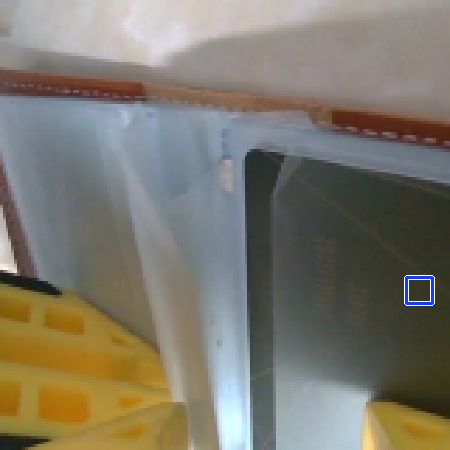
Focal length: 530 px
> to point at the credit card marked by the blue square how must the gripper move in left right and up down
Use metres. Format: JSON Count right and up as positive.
{"right_m": 0.022, "up_m": 0.030}
